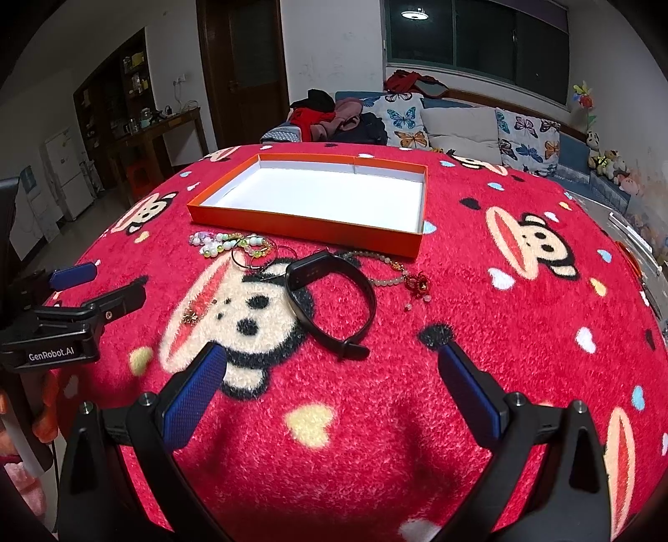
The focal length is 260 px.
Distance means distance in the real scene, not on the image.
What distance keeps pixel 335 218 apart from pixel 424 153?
1.074ft

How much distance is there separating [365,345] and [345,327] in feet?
0.070

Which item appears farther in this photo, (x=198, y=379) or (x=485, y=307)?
(x=485, y=307)

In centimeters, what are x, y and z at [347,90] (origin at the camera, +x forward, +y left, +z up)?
(168.5, -9.7, 146.6)

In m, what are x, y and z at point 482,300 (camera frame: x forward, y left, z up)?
(0.203, -0.133, -0.026)

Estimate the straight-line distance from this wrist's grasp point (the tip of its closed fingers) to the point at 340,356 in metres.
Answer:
0.046

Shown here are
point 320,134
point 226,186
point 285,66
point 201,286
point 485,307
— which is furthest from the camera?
point 285,66

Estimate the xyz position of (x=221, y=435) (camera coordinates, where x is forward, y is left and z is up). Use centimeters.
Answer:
(12.9, 7.4, -10.6)

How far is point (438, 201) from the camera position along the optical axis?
332 mm

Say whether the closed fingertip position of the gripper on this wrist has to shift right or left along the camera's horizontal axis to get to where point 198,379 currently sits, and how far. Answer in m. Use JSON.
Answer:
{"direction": "left", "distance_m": 0.053}

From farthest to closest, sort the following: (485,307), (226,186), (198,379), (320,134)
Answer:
(320,134) → (226,186) → (485,307) → (198,379)

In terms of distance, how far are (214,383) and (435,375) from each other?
138mm

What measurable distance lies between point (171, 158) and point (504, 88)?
369.2 cm

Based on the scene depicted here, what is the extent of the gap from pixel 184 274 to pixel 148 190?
2675 millimetres

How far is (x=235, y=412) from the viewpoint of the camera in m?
0.142

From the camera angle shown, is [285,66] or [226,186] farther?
[285,66]

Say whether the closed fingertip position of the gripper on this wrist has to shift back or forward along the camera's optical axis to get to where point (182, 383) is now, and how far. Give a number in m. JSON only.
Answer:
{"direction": "back", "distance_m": 0.056}

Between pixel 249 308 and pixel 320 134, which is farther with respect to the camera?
pixel 320 134

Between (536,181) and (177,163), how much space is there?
128.29 inches

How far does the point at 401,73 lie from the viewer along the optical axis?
59.92 inches

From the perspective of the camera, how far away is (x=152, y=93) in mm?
1773

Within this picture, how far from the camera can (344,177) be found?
15.04 inches

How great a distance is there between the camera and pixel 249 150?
57.2 centimetres

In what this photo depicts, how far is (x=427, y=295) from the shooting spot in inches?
8.35

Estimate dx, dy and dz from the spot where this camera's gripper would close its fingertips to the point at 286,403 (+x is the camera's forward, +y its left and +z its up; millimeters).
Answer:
(19, 33, -49)

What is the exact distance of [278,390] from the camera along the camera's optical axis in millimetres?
155

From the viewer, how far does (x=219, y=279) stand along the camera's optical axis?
23.5cm
